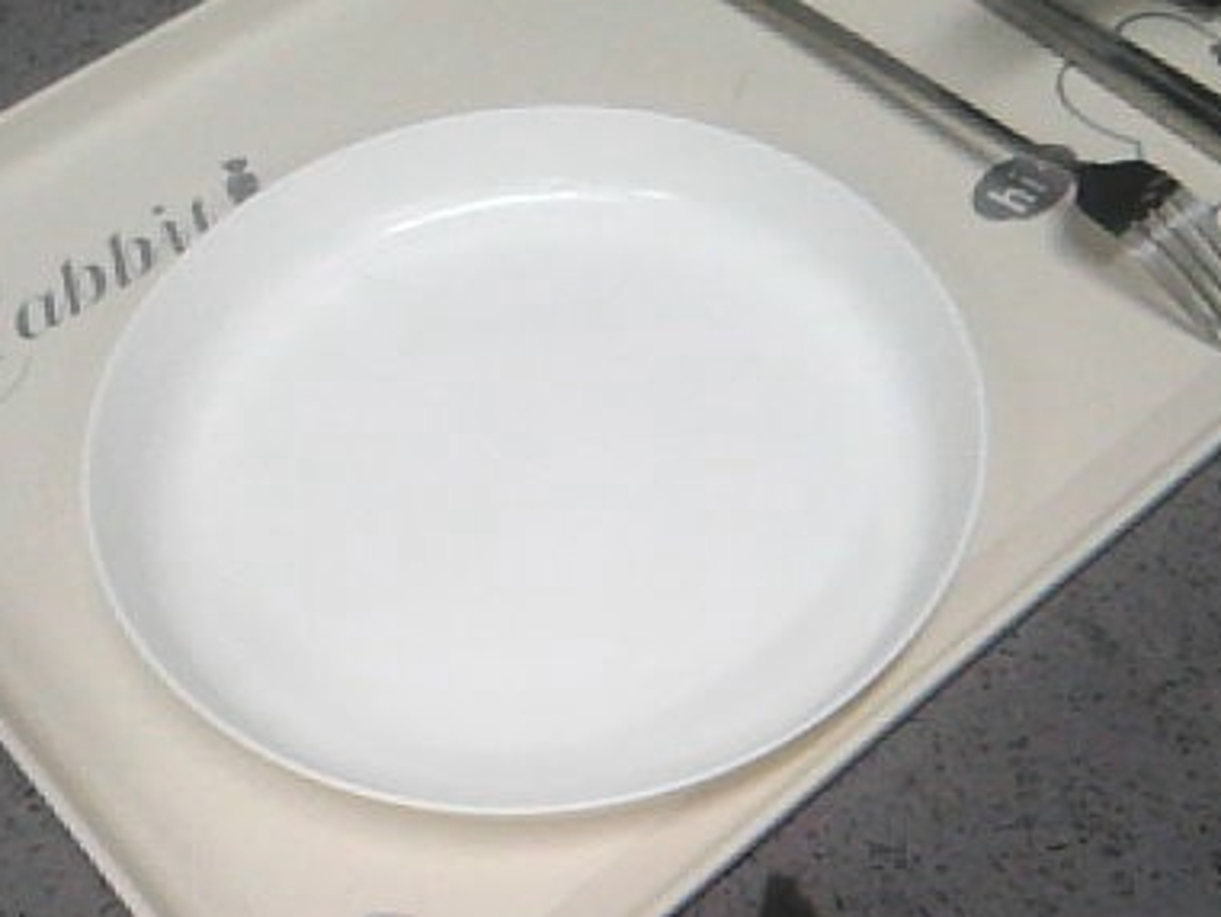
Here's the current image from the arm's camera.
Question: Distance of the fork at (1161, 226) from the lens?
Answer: 34.8 centimeters

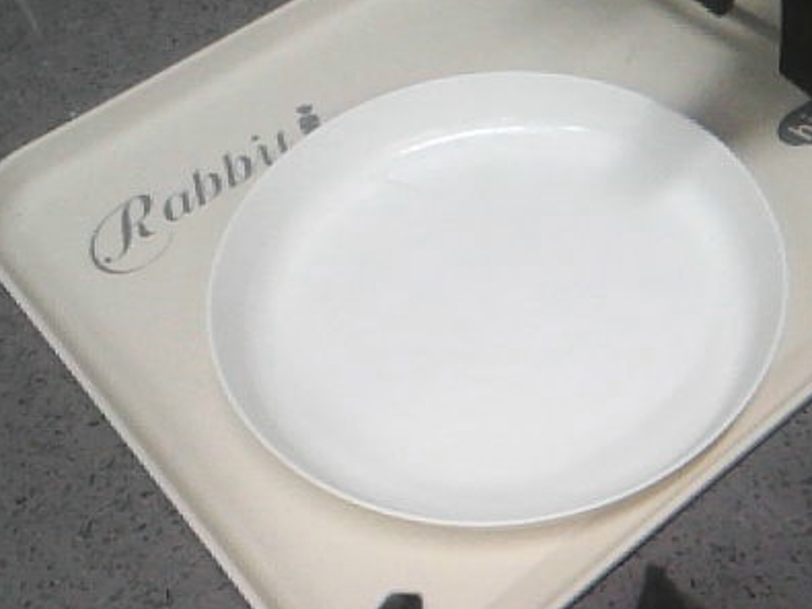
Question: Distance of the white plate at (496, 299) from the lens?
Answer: 33.9 centimeters

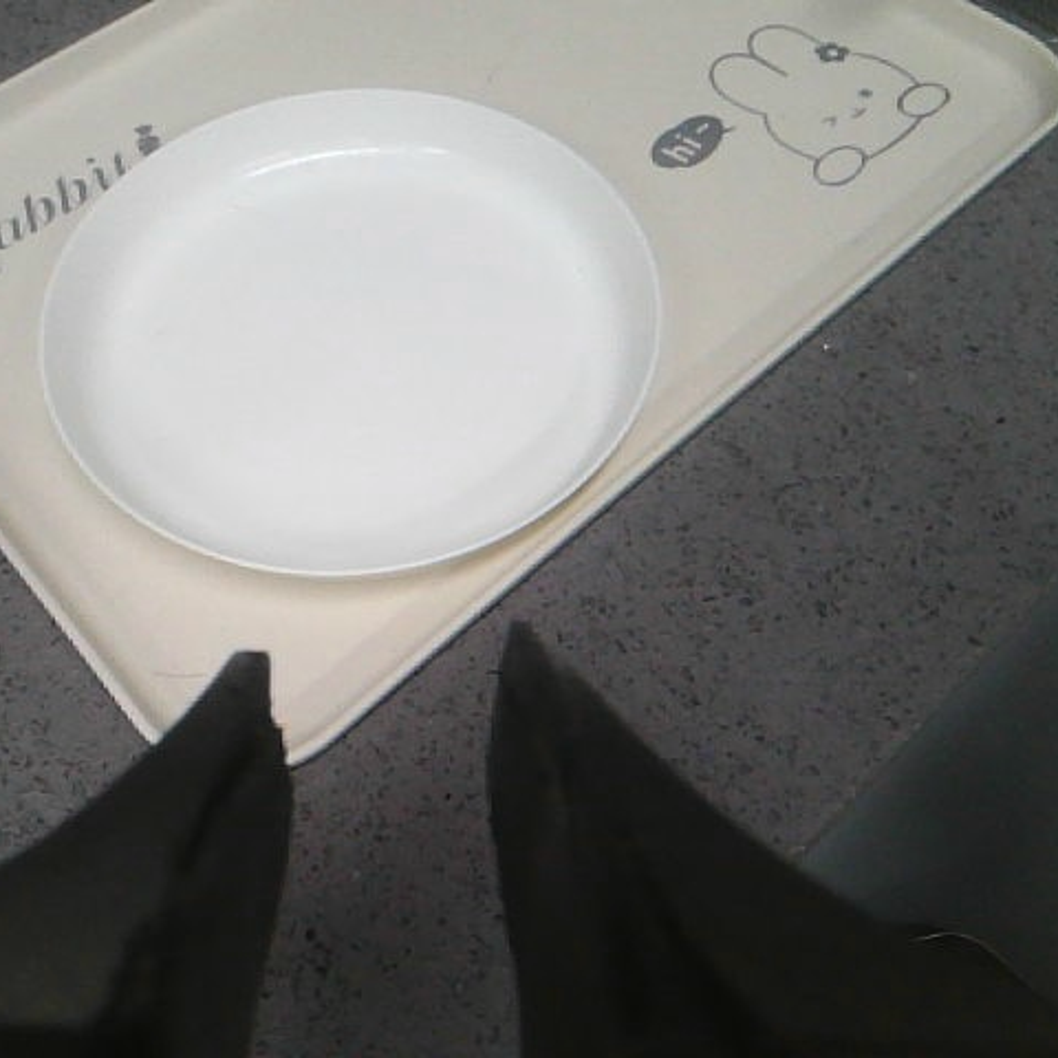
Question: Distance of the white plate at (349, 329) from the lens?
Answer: 34.0 centimeters

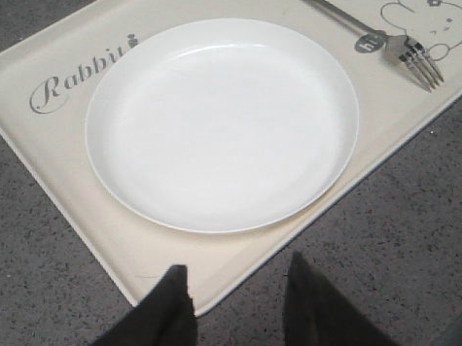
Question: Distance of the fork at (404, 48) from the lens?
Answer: 35.0 centimeters

